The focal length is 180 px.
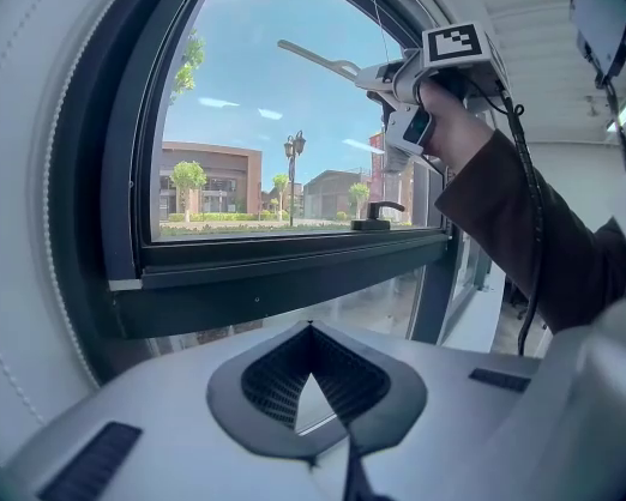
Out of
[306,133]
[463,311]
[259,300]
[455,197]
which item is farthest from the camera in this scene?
[463,311]

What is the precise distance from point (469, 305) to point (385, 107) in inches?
85.28

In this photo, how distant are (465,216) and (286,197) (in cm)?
25.9

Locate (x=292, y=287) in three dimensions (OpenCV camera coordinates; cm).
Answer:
(-2.9, 5.0, 24.6)

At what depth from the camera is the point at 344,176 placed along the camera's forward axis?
0.365 metres

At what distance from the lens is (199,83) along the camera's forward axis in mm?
173

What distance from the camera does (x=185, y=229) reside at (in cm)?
21.6

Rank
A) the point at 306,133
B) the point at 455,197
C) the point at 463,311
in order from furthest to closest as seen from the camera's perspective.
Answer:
the point at 463,311
the point at 306,133
the point at 455,197

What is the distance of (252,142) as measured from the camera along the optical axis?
24.7 cm

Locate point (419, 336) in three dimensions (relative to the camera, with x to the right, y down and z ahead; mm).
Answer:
(482, 396, 733)

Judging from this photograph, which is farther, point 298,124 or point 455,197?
point 298,124

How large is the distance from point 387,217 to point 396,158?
254 millimetres

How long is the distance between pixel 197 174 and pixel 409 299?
797 millimetres

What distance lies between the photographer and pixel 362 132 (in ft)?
1.229

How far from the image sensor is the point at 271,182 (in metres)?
0.281

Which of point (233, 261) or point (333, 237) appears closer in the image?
point (233, 261)

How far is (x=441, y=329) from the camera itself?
25.90 inches

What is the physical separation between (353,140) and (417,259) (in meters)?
0.345

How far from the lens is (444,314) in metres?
0.642

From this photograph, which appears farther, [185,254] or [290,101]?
[290,101]

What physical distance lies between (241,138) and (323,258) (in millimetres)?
221

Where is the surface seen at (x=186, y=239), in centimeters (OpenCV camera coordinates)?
(-14.7, -1.1, 18.5)

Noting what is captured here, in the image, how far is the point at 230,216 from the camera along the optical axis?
0.828 feet
